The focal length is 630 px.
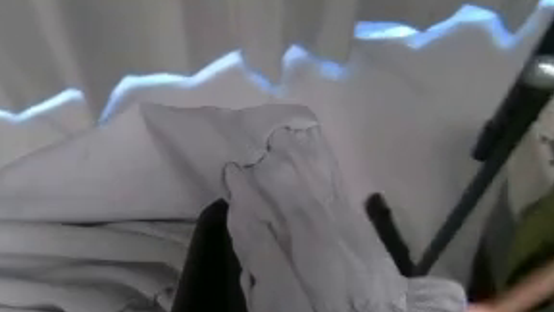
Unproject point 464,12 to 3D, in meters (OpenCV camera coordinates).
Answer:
(0.452, -0.343, 1.628)

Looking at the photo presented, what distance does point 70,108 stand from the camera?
1.430 metres

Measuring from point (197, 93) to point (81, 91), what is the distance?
265mm

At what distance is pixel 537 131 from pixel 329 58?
69.6 centimetres

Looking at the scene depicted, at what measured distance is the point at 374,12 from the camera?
154.7cm

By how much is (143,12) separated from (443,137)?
0.711 m

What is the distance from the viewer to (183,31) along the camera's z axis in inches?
54.63

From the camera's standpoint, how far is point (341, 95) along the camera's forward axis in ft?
4.905

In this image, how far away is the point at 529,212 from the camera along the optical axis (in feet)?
2.680

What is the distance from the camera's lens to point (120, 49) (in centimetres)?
138.2

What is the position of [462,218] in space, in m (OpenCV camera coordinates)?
(0.279, 0.098, 0.974)

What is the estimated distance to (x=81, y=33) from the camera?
1.278m

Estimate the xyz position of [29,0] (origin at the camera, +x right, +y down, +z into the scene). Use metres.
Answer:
(-0.488, -0.307, 1.218)

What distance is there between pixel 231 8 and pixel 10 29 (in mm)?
472

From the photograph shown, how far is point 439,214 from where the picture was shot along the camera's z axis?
52.57 inches

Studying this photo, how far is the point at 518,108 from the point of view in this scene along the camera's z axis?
778 mm
